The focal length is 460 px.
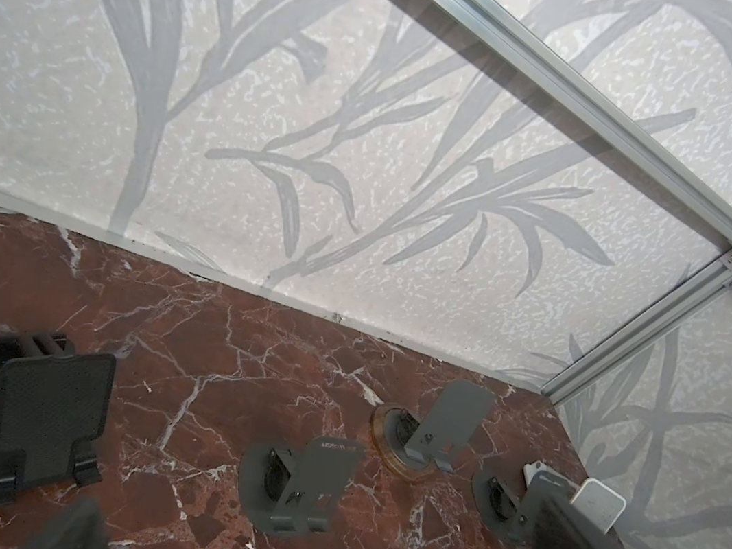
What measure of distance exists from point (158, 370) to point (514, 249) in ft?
1.640

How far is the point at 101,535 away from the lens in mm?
94

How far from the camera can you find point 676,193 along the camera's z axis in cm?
61.8

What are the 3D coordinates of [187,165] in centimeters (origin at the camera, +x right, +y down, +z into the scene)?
(-20.2, -11.5, 49.6)

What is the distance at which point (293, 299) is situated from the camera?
2.122ft

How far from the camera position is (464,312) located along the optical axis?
75.8cm

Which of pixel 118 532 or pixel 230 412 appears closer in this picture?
pixel 118 532

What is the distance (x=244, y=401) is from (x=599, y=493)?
44.8 cm

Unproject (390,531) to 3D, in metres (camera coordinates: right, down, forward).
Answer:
(0.021, 0.246, 0.487)

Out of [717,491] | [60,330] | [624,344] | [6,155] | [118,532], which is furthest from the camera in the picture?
[624,344]

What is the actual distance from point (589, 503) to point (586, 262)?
314 millimetres

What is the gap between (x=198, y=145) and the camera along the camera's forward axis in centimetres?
48.5

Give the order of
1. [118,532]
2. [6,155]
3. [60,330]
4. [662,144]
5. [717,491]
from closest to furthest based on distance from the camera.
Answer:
[118,532] → [60,330] → [6,155] → [662,144] → [717,491]

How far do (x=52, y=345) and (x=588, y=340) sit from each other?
32.83 inches

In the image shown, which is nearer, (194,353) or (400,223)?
(194,353)

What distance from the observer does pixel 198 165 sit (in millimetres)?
499

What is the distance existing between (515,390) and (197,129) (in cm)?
65.2

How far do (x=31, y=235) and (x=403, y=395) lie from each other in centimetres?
47.6

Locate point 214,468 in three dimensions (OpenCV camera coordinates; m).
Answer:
(-0.139, 0.163, 0.409)

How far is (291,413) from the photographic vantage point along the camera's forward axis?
19.75 inches

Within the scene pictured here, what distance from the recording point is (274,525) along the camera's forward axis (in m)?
0.410

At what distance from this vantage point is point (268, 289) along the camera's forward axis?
63.5 centimetres

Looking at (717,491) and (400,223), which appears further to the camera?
(717,491)
